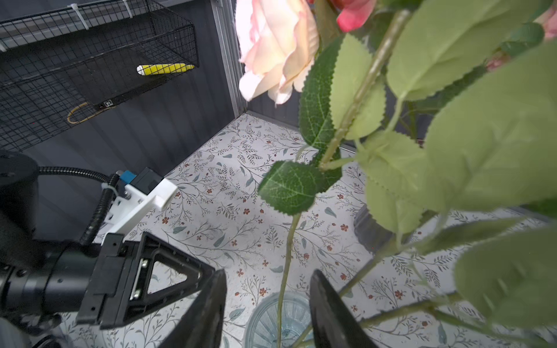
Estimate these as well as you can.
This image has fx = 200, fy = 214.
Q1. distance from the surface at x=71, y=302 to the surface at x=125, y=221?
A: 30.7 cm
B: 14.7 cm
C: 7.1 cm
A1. C

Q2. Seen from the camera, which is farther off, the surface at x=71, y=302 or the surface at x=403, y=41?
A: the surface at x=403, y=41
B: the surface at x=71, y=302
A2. B

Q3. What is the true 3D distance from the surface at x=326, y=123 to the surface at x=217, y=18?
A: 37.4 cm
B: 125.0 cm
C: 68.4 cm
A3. C

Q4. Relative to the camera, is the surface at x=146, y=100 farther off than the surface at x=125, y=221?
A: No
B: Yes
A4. B

